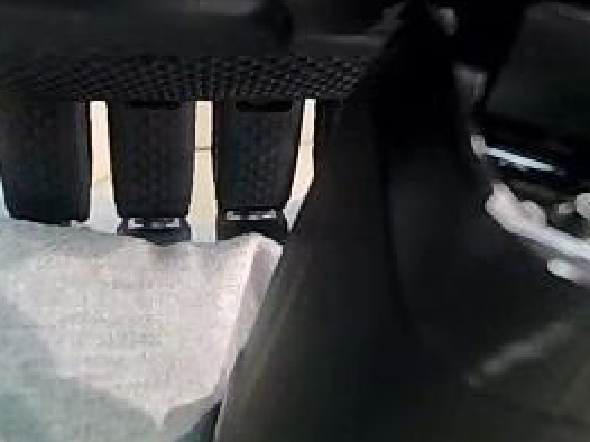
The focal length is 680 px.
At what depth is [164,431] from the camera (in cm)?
11.8

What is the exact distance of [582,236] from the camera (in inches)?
2.55

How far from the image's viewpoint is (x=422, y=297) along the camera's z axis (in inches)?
2.50

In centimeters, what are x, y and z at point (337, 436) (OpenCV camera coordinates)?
(0.4, 2.3, 7.5)

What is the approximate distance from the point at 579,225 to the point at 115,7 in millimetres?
48

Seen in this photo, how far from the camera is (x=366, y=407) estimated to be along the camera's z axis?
0.072m

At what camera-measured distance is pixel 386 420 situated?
0.070 m

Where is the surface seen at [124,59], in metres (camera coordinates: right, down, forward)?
(-0.020, -0.019, 0.077)

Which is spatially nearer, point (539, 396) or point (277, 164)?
point (539, 396)

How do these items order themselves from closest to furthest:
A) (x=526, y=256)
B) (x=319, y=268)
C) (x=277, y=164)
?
(x=526, y=256) < (x=319, y=268) < (x=277, y=164)

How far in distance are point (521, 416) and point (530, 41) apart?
33mm

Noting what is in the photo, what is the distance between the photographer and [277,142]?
0.113m

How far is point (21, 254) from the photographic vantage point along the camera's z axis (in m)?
0.114

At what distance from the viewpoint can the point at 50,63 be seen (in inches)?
3.16

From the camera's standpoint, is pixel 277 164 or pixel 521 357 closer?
pixel 521 357

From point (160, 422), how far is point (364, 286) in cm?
6.3

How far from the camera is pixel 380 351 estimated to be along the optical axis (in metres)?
0.069

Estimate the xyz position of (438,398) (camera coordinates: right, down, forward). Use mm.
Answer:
(13, 16, 65)

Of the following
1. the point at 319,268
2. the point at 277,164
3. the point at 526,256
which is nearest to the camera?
the point at 526,256

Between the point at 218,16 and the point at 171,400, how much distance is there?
0.244 feet

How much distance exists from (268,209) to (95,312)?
0.037 m

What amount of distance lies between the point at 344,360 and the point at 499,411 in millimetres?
16
